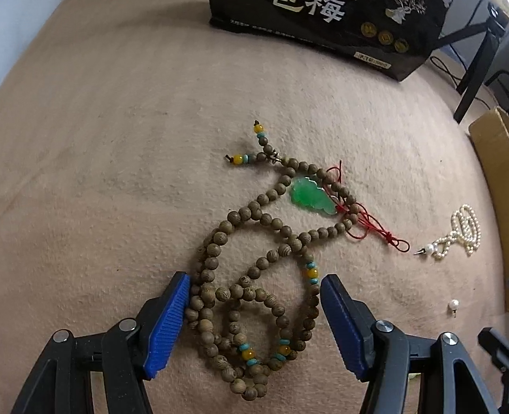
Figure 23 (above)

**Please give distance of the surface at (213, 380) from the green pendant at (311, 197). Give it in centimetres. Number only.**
11.9

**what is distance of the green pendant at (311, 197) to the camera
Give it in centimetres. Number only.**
14.6

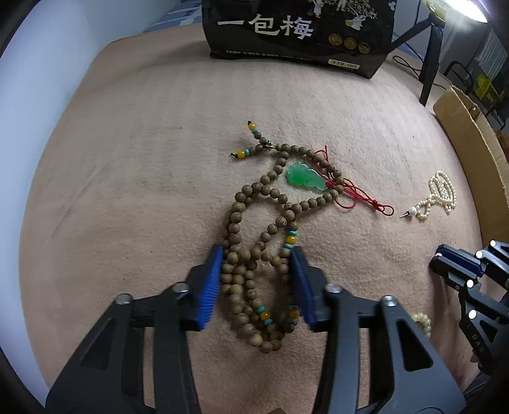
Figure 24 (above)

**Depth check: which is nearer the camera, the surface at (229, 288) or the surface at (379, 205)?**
surface at (229, 288)

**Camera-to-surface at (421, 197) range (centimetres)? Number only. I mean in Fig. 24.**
13.6

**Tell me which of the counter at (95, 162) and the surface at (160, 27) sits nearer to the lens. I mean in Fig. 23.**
counter at (95, 162)

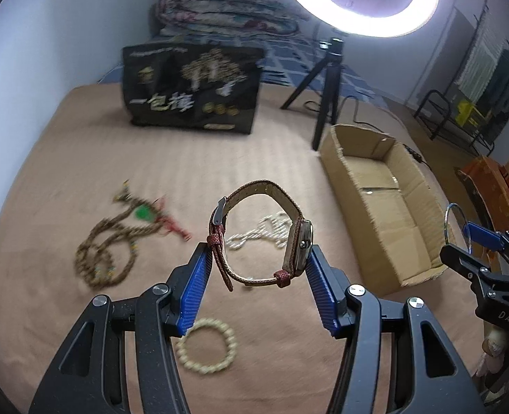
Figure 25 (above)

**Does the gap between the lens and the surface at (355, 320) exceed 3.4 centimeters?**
Yes

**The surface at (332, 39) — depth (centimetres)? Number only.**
25.0

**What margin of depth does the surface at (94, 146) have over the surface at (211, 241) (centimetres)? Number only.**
17.8

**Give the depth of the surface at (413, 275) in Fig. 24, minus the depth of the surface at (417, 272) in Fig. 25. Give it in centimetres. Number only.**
-13.3

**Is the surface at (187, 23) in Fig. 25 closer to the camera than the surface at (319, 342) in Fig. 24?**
No

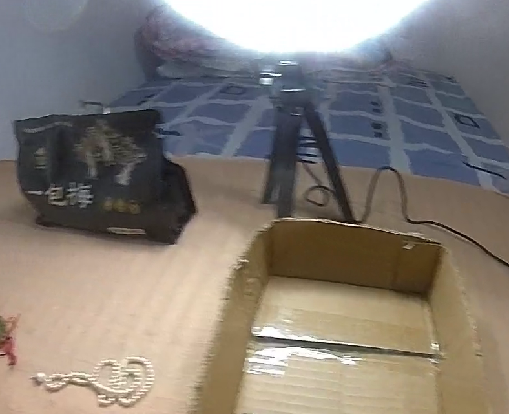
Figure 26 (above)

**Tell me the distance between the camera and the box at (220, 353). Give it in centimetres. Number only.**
24.5

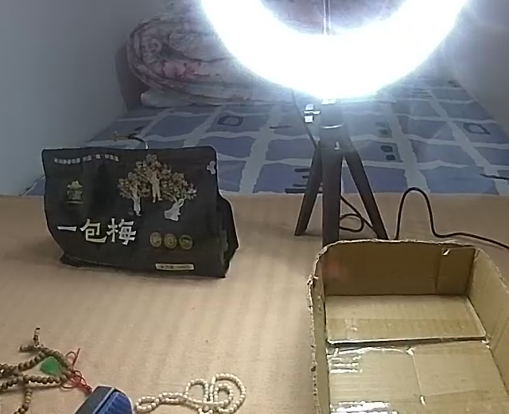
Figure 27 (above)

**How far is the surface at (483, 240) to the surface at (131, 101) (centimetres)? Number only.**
107.6

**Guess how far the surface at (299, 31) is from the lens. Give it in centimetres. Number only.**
47.2

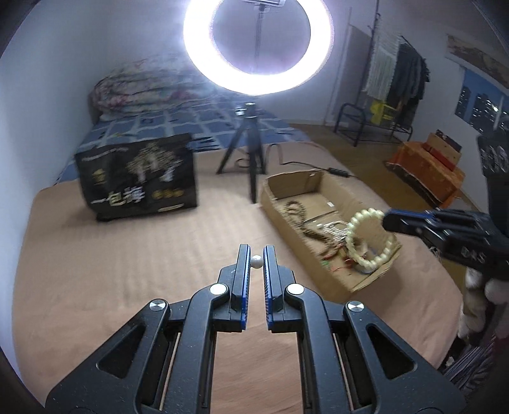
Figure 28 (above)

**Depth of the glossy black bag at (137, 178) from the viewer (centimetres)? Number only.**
30.5

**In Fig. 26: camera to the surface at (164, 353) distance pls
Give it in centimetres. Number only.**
30.6

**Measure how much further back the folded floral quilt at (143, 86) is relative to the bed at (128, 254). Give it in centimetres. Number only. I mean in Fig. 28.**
49.3

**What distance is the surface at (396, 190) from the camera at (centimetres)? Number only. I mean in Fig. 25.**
33.6

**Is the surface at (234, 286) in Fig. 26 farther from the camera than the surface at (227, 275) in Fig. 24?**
Yes

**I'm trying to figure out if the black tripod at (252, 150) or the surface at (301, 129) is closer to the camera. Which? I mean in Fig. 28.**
black tripod at (252, 150)

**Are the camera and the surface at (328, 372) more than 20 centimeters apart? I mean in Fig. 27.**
Yes

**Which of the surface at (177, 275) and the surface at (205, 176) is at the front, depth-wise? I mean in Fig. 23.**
surface at (177, 275)

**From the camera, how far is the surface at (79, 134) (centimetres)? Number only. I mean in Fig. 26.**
41.8

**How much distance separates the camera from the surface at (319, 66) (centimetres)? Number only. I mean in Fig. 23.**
19.6

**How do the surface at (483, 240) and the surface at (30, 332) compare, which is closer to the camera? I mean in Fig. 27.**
surface at (30, 332)

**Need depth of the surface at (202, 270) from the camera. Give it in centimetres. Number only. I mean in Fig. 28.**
28.0

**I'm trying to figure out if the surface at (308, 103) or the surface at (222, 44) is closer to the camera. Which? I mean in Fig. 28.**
surface at (222, 44)

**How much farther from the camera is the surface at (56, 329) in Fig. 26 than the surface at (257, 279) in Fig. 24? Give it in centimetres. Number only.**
22.0

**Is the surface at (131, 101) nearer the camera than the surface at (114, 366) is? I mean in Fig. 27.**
No

